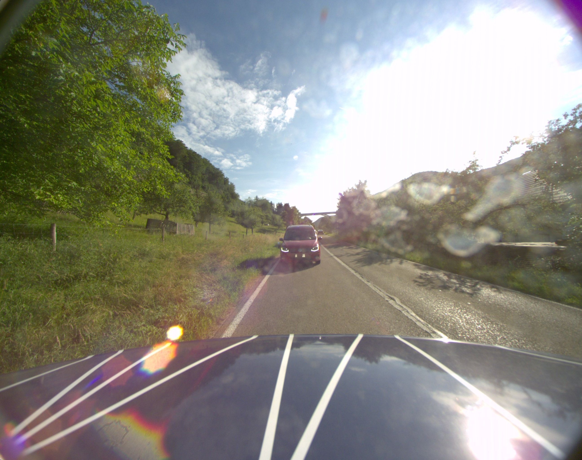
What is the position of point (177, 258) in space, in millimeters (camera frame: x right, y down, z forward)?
(-4254, 963, 7618)

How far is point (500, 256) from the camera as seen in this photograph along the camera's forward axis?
883cm

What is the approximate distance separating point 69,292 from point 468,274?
10.5 m

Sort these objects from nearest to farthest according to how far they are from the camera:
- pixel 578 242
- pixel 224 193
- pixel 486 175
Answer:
pixel 578 242 → pixel 486 175 → pixel 224 193

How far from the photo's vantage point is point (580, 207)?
5.19 meters

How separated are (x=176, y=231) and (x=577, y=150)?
18.5 m

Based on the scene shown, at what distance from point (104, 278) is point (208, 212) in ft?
60.3

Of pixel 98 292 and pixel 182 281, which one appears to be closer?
pixel 98 292

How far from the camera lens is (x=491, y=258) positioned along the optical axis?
8859mm

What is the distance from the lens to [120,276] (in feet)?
17.1

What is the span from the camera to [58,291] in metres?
4.17

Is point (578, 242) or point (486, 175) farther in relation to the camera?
point (486, 175)

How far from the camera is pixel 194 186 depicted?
107ft

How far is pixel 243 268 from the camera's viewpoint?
28.1 feet

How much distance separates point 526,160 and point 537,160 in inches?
25.5

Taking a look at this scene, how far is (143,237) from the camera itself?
10.9 meters

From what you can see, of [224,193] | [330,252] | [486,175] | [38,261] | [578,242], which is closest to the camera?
[38,261]

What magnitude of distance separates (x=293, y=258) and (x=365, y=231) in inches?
692

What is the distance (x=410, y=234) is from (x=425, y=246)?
1.41 metres

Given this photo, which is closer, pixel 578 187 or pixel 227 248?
pixel 578 187

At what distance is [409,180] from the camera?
2067cm

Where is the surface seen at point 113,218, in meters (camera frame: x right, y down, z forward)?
(-6.37, -0.47, 7.27)

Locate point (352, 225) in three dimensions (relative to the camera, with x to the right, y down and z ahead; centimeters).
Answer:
(795, -89, 2696)
